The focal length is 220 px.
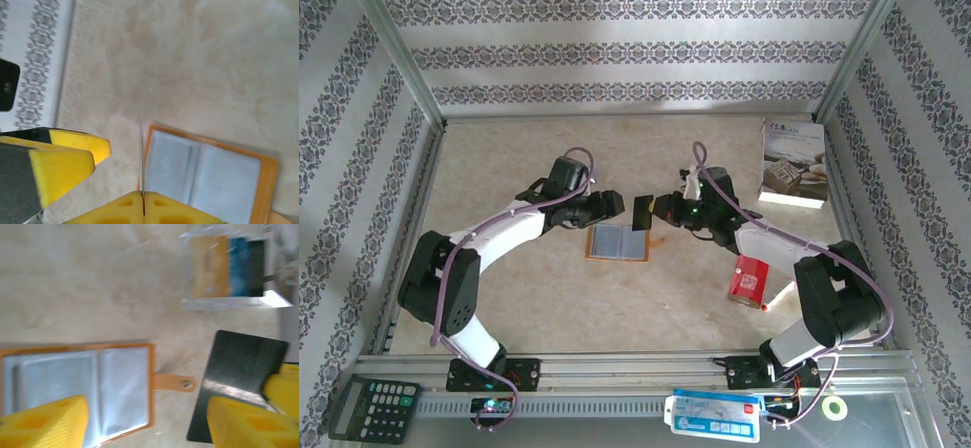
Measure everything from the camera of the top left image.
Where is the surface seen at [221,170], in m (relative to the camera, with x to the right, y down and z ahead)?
(0.065, 0.053, 0.198)

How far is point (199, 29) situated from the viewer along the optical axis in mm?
257

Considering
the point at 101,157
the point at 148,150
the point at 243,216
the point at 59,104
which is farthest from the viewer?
the point at 59,104

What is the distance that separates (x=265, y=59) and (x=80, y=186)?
0.413 m

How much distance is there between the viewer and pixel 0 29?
1.970ft

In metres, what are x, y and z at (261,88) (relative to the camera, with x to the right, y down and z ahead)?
(0.097, -0.020, 0.191)

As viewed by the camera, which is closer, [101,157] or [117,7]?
[101,157]

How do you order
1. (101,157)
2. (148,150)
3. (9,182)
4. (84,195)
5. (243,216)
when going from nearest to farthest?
(9,182) → (243,216) → (101,157) → (148,150) → (84,195)

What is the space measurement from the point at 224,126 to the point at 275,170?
5.9cm

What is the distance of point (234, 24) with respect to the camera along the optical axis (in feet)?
0.730

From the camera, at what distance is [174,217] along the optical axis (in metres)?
0.069

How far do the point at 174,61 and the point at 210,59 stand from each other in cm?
5.7

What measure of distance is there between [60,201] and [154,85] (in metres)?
0.418

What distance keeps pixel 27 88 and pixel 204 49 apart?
589 millimetres

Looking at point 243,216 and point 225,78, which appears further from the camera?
point 225,78

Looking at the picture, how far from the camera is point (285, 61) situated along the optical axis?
18.0cm

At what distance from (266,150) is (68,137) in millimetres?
176

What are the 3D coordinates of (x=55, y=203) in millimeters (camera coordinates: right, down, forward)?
(-249, 242, 557)

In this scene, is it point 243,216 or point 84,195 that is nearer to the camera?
point 243,216

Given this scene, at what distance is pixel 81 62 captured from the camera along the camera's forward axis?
21.85 inches

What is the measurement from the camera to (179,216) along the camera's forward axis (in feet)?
0.228

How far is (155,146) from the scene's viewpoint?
267 millimetres

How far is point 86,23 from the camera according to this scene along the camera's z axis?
56.6 centimetres
